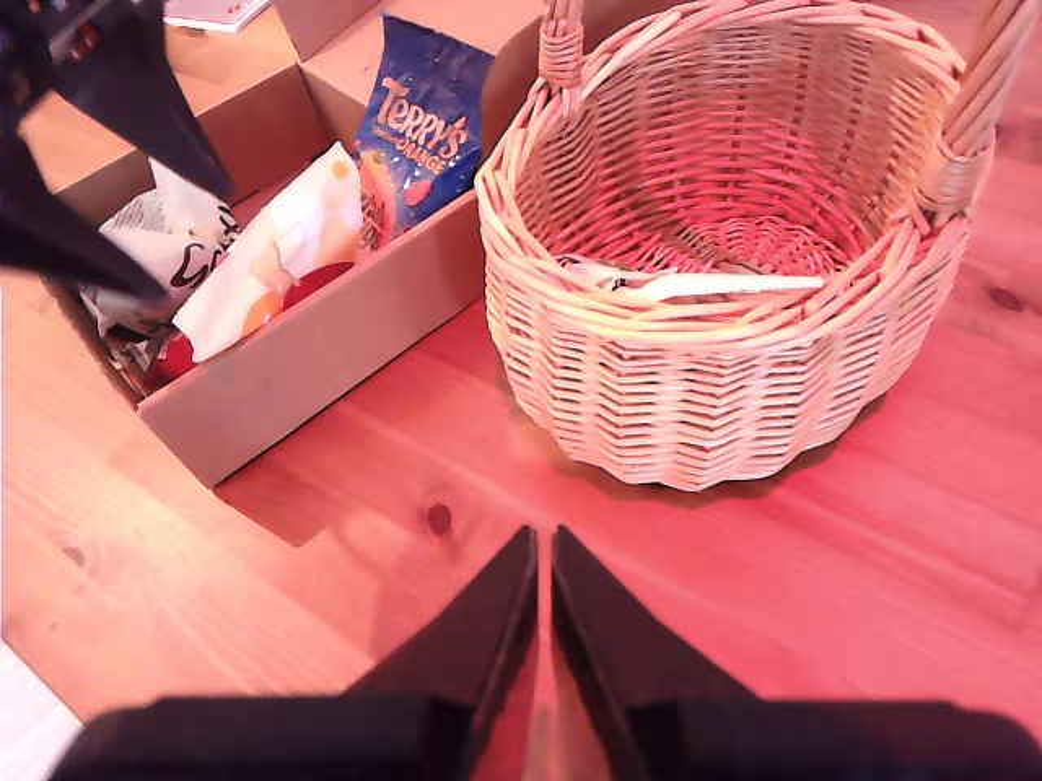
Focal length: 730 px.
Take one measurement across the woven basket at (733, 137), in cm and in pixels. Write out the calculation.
True size ≈ 16.7 cm
Edges: (485, 244), (964, 244)
Apparent size = 964 - 485 = 479 px
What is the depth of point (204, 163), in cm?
33.9
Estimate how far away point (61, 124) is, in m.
0.613
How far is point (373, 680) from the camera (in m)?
0.082
